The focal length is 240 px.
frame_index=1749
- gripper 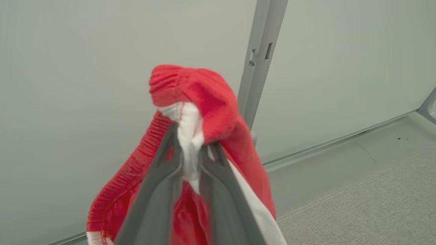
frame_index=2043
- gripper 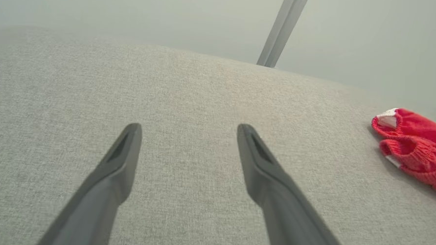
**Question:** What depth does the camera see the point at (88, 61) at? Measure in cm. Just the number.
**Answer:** 31.2

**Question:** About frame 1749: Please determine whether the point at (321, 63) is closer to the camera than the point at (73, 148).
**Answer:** nope

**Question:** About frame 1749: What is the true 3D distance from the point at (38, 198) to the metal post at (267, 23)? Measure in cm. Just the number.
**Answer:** 51.7

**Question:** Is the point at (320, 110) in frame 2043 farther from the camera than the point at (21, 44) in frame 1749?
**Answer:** yep

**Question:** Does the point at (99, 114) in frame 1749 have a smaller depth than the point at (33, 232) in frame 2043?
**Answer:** nope

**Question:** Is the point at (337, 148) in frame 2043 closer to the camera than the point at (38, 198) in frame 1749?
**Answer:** yep

